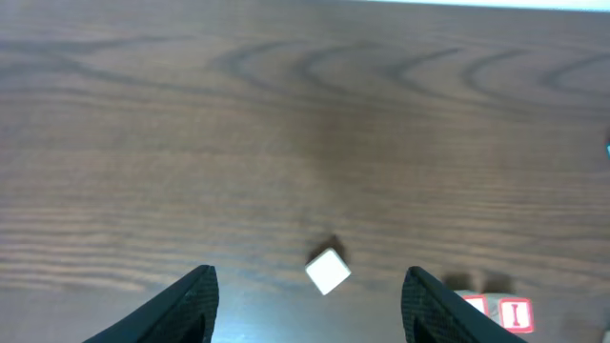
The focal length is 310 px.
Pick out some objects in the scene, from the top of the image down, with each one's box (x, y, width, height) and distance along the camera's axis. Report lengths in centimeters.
white cube: [306, 248, 45, 47]; 29.1 cm
red and white letter block: [498, 298, 36, 35]; 29.0 cm

